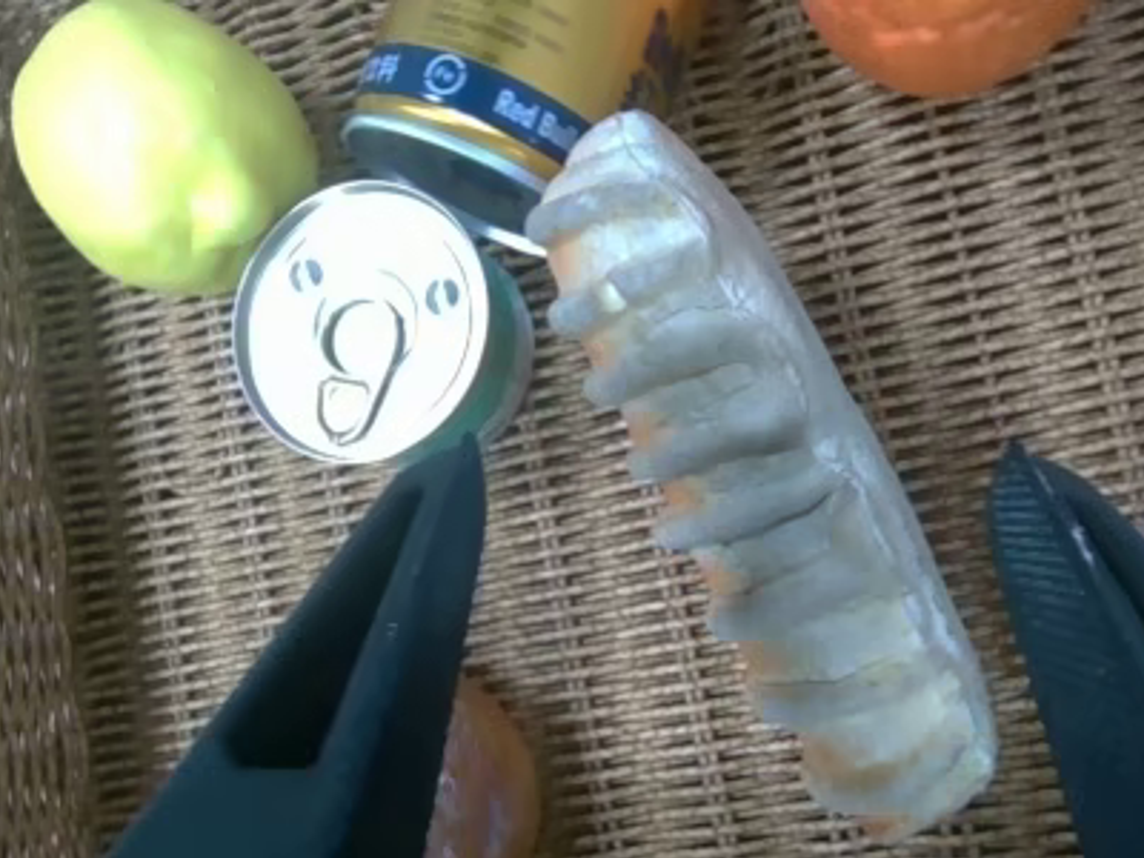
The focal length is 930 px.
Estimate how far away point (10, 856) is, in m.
0.233
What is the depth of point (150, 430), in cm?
27.0
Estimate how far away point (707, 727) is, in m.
0.230
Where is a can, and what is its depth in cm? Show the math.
Position in the image: (381, 324)
Endpoints: (233, 321), (530, 321)
Apparent size = 530 - 233 = 297 px
True size ~ 7.0 cm
Depth = focal length * true size / apparent size = 930 * 7.0 / 297 = 21.9 cm
